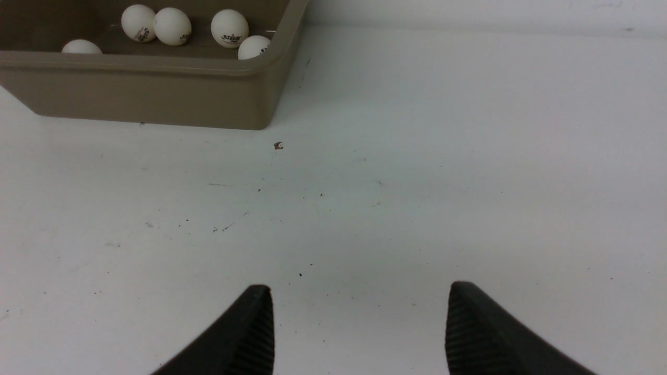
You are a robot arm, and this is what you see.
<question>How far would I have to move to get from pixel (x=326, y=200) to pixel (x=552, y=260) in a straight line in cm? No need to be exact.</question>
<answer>Around 17cm.</answer>
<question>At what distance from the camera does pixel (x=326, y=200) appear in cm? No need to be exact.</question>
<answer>Estimated at 38cm.</answer>
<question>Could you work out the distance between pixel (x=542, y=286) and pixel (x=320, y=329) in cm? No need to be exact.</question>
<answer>About 15cm.</answer>
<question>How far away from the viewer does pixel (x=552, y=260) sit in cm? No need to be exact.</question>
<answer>It's about 34cm away.</answer>
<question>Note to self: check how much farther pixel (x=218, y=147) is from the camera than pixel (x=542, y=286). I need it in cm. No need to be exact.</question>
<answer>It's 11cm deeper.</answer>
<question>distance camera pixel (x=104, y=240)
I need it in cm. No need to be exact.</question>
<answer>The camera is 37cm from pixel (x=104, y=240).</answer>
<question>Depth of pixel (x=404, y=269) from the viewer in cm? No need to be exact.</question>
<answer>34cm, roughly.</answer>
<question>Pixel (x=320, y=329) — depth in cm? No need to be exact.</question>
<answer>Close to 31cm.</answer>
